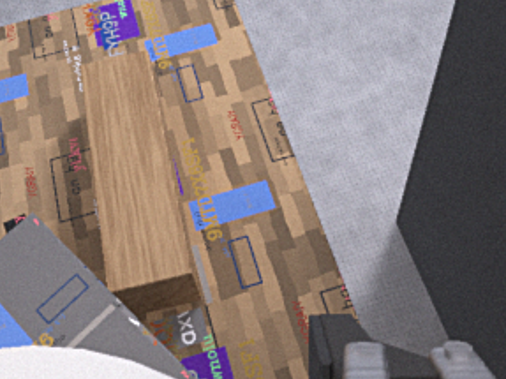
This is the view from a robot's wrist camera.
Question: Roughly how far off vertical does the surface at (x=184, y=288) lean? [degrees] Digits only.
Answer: 0

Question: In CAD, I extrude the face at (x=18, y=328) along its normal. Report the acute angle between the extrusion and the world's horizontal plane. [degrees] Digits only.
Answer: 90

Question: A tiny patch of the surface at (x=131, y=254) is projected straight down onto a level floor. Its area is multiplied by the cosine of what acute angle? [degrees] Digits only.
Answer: 0

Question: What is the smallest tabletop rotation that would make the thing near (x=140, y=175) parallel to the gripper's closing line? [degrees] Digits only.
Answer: 78

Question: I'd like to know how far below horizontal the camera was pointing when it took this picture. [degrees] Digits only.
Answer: 62

